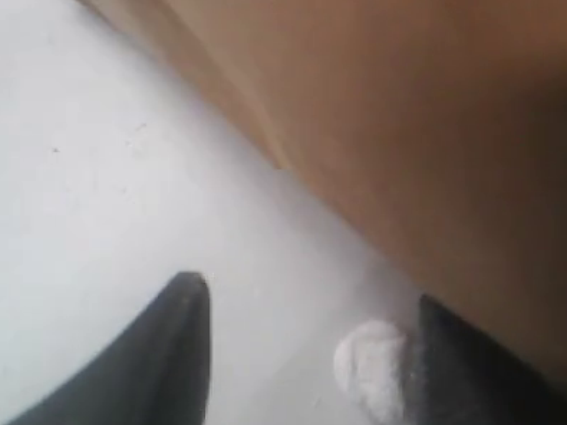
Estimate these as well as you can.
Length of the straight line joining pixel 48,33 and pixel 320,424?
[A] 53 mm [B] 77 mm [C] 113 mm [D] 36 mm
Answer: C
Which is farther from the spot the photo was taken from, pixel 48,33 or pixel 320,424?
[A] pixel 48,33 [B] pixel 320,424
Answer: A
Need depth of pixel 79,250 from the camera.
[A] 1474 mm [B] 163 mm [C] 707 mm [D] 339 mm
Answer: B
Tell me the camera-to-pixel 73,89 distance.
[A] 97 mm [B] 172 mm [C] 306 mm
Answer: B
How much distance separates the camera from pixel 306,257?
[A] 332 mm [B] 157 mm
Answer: B
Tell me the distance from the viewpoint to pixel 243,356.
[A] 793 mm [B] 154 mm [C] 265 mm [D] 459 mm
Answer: B
